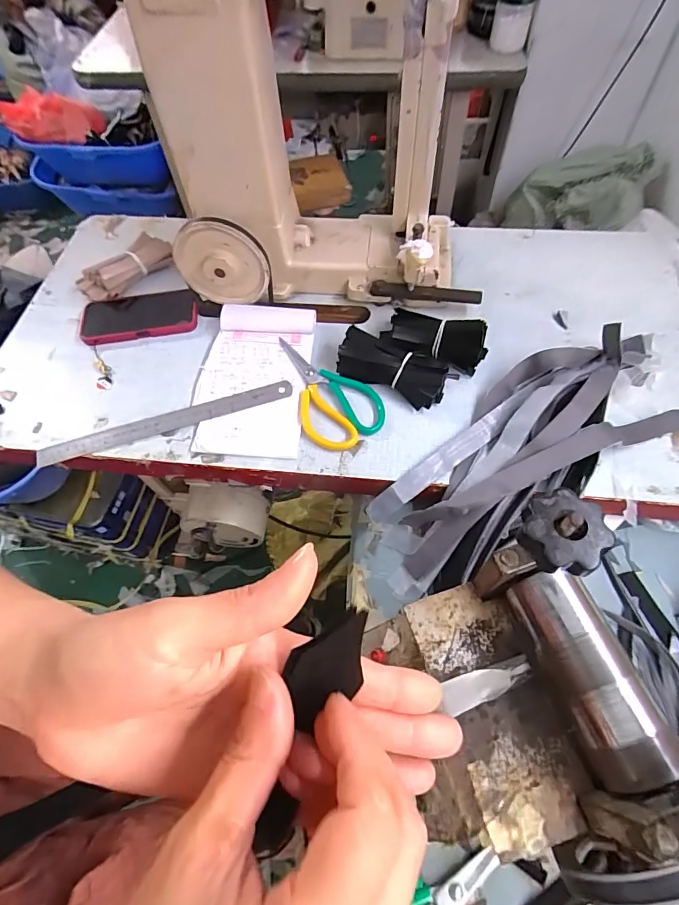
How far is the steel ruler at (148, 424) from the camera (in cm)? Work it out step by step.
Edge pixels: (35, 460), (292, 389)
Actual size across the view ~ 34.2 cm
Size in pixels = sqrt((292 - 35)**2 + (460 - 389)**2) = 267 px
Focal length ~ 440 px
Distance = focal length * actual size / size in pixels = 440 * 34.2 / 267 = 56.4 cm
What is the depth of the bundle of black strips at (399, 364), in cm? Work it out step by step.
Edge pixels: (338, 347), (442, 394)
Actual size across the view ~ 14.7 cm
Size in pixels = sqrt((442 - 338)**2 + (394 - 347)**2) = 114 px
Distance = focal length * actual size / size in pixels = 440 * 14.7 / 114 = 56.7 cm
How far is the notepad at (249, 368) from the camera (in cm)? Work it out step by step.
Edge pixels: (253, 306), (253, 457)
Actual size across the view ~ 20.2 cm
Size in pixels = 457 - 306 = 151 px
Distance = focal length * actual size / size in pixels = 440 * 20.2 / 151 = 58.9 cm
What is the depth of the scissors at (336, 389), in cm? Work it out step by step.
Edge pixels: (279, 344), (382, 400)
Actual size across the view ~ 15.2 cm
Size in pixels = sqrt((382 - 279)**2 + (400 - 344)**2) = 117 px
Distance = focal length * actual size / size in pixels = 440 * 15.2 / 117 = 57.2 cm
